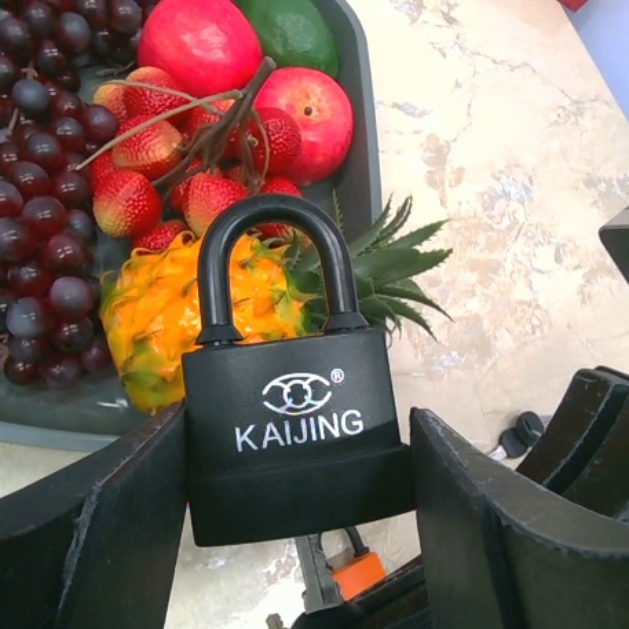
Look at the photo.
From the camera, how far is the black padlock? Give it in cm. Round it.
approx. 13 centimeters

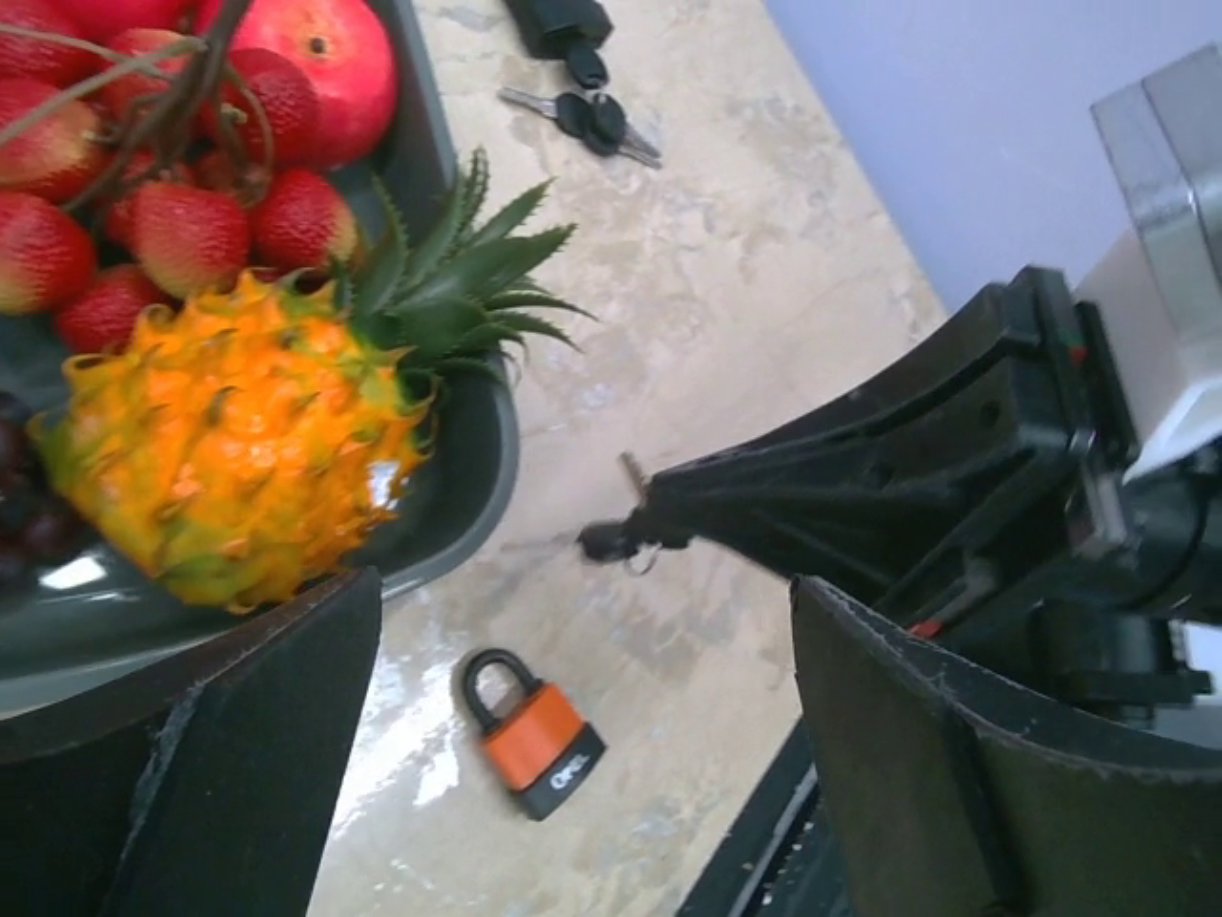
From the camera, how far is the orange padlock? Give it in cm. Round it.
approx. 32 centimeters

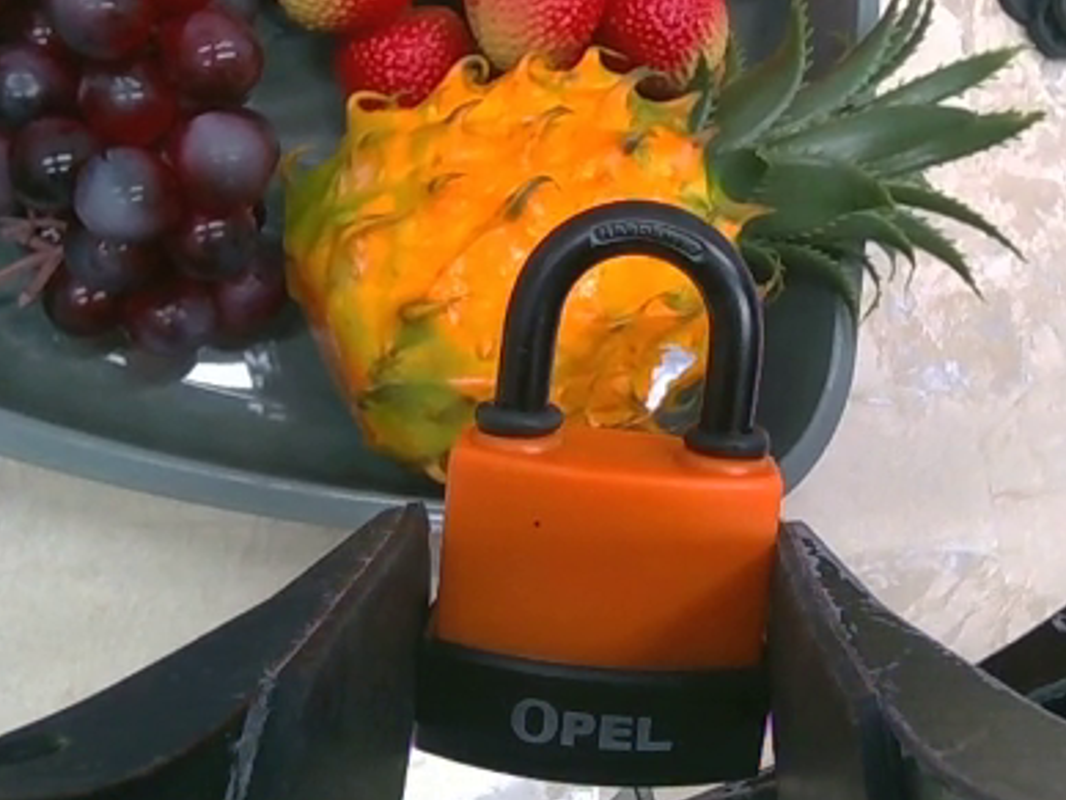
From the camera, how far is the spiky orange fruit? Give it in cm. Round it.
approx. 22 centimeters

